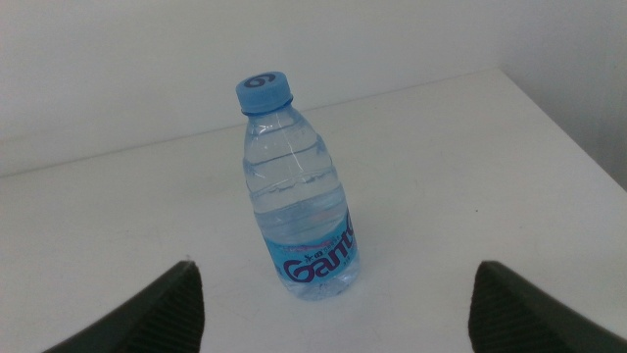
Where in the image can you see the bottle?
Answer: (298, 196)
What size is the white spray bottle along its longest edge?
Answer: not in this picture
